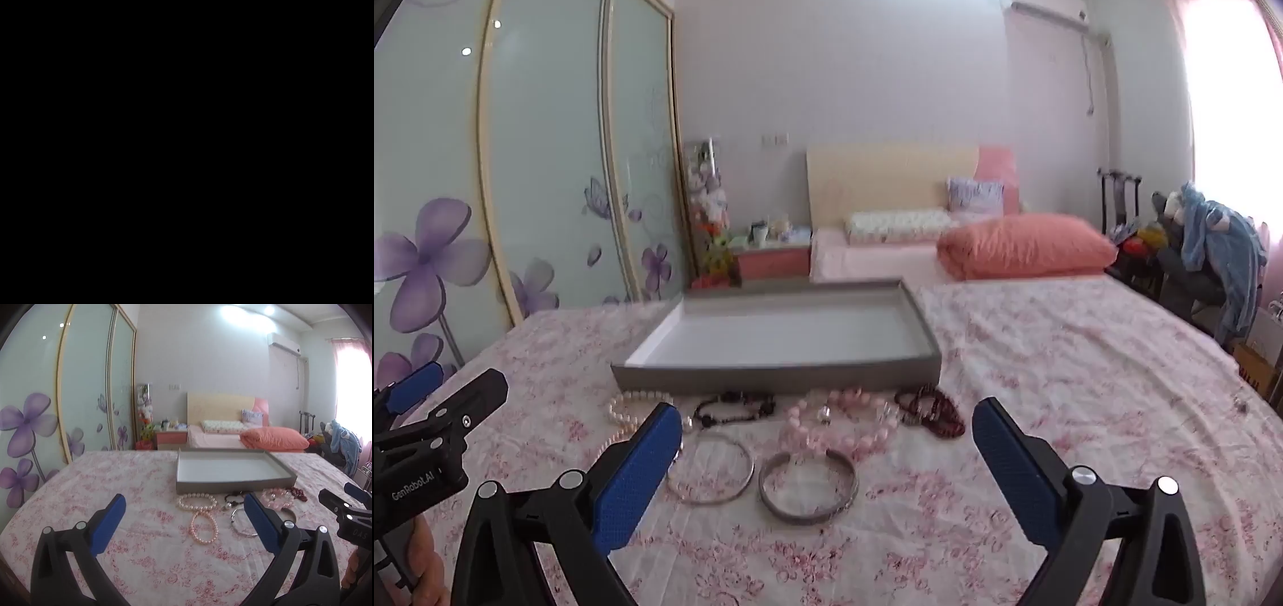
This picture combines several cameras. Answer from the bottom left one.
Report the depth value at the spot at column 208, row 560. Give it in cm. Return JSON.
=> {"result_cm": 16.0}
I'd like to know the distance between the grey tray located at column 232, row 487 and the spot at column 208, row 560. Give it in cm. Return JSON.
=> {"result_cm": 17.3}
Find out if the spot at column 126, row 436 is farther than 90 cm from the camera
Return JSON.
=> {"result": true}
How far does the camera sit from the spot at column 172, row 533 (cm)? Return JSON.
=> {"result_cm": 20.8}
